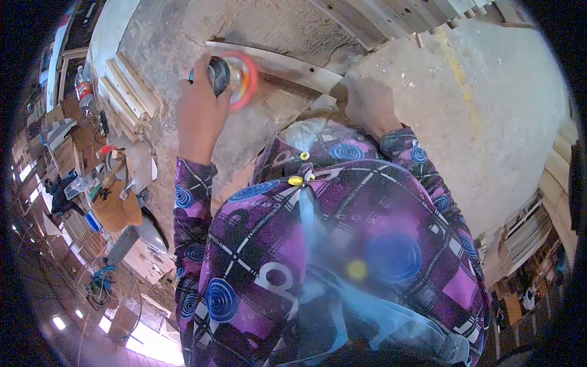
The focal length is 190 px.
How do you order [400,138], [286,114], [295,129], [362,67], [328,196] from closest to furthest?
[328,196], [400,138], [295,129], [286,114], [362,67]

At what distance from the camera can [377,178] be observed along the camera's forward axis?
0.491ft

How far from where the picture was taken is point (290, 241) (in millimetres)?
138

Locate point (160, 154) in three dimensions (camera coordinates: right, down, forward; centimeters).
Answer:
(-41.6, -9.7, 45.2)

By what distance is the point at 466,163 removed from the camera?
1.058 meters

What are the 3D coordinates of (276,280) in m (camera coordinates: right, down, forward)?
(-0.016, 0.070, 0.129)

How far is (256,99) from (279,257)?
0.304 metres

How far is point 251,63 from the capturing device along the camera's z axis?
27.3 cm

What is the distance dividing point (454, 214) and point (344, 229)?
0.798 ft

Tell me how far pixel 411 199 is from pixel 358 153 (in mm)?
135

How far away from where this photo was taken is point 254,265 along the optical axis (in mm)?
135

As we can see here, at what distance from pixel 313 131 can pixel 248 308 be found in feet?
0.810

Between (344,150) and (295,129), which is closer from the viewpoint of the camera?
(344,150)

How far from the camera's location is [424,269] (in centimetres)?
10.9

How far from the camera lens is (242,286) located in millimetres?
130

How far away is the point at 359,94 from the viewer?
9.97 inches

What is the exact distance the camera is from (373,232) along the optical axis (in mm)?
129

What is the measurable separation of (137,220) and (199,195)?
0.579 meters

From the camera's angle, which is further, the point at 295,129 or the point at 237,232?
the point at 295,129

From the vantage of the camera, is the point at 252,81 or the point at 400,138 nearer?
the point at 400,138

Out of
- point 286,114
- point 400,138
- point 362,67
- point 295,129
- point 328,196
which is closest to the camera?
point 328,196

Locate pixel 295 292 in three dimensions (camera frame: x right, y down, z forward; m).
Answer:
(-0.002, 0.077, 0.123)

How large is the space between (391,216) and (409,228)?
0.018 metres
